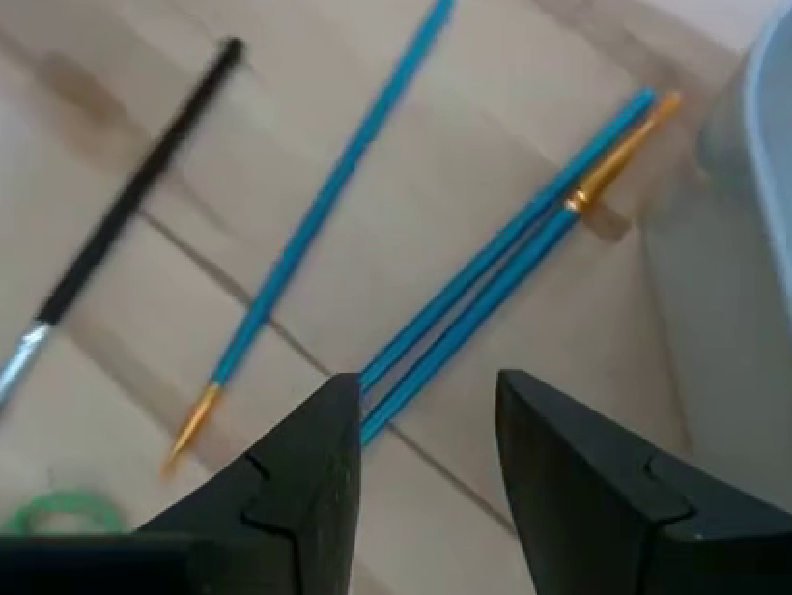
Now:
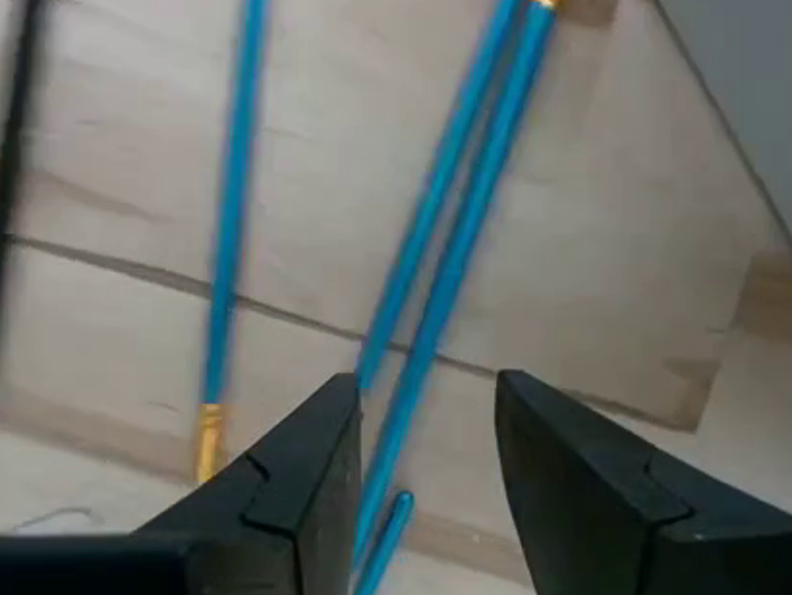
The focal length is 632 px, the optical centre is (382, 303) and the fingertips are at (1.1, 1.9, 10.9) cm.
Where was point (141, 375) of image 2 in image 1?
[178, 344]
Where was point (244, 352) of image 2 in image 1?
[255, 357]
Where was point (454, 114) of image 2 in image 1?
[479, 255]
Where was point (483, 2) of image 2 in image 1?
[531, 187]
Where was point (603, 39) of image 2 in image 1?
[606, 249]
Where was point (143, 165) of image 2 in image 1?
[248, 198]
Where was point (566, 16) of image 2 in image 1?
[586, 222]
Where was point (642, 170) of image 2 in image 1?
[589, 360]
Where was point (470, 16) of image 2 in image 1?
[515, 193]
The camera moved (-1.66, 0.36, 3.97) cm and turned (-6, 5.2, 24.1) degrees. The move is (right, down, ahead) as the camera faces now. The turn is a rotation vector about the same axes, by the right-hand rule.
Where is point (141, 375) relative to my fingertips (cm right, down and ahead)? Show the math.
In image 1: (178, 344)
Lens distortion: small
Without the rotation = (178, 344) rotated by (6, -5.2, -24.1) degrees = (138, 374)
Disparity in x = 138 - 141 = -3 px, too small to triangulate
Estimated depth: about 14.5 cm
Right of the camera = (x - centre x) * depth / focal length = (141 - 382) * 14.5 / 632 = -5.5 cm
Down from the camera = (y - centre y) * depth / focal length = (375 - 303) * 14.5 / 632 = 1.7 cm
From the fingertips = (right, down, depth) - fingertips = (-5.5, 1.7, 14.5) - (1.1, 1.9, 10.9) = (-6.6, -0.2, 3.6) cm
Between the fingers? no
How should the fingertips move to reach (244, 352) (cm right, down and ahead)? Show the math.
In image 1: (255, 357)
Lens distortion: small
Without the rotation = (255, 357) rotated by (6, -5.2, -24.1) degrees = (217, 353)
Disparity in x = 217 - 244 = -27 px
Pixels from centre = 217 - 382 = -165 px
Depth = (focal length * move right - pixels from centre * move ahead) / disparity = (632 * (-1.66) - (-165) * 3.97) / (-27) = (-1049.12 - (-655.05)) / (-27) = -394.07 / (-27) = 14.6 cm
Right of the camera = (x - centre x) * depth / focal length = (244 - 382) * 14.6 / 632 = -3.2 cm
Down from the camera = (y - centre y) * depth / focal length = (352 - 303) * 14.6 / 632 = 1.1 cm
From the fingertips = (right, down, depth) - fingertips = (-3.2, 1.1, 14.6) - (1.1, 1.9, 10.9) = (-4.3, -0.8, 3.7) cm
Between the fingers? no
